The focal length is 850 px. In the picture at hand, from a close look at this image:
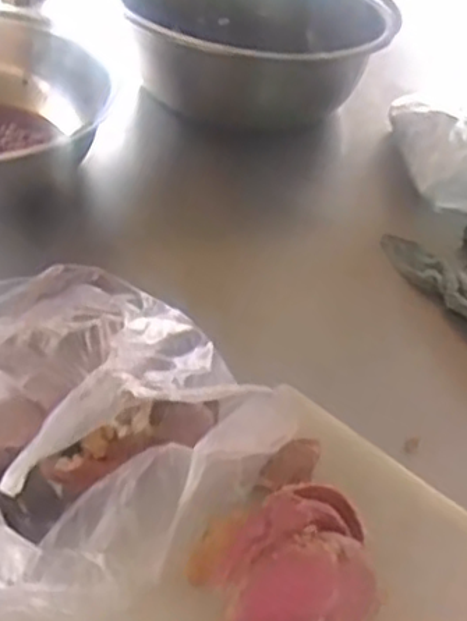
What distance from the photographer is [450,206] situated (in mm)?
1054

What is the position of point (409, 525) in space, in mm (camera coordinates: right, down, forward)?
(135, 165, 659)

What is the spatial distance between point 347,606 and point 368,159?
761 millimetres

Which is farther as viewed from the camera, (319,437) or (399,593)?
(319,437)

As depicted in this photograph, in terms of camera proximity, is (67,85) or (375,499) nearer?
(375,499)

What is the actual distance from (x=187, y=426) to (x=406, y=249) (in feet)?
1.346

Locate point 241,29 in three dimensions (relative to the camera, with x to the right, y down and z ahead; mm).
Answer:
(13, -443, 1326)

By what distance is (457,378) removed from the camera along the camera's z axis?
2.685 ft

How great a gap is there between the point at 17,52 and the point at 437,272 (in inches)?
23.29

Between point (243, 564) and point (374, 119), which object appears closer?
point (243, 564)

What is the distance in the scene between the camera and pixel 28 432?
2.002 ft

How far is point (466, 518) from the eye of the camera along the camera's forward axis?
27.02 inches

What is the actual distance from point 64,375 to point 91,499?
94mm

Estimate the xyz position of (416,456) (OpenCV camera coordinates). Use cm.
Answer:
(15.8, 12.6, 73.9)

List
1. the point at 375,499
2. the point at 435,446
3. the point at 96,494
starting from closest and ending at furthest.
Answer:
the point at 96,494 < the point at 375,499 < the point at 435,446

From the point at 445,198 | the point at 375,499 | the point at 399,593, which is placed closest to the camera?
the point at 399,593

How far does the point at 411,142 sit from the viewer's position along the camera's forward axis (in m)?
1.055

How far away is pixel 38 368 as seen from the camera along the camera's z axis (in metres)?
0.601

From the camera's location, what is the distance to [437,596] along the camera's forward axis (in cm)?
61.1

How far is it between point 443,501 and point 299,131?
2.085 feet

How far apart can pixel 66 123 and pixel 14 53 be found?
10.7 cm

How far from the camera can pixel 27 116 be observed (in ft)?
3.687

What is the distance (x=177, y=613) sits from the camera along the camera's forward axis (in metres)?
0.594
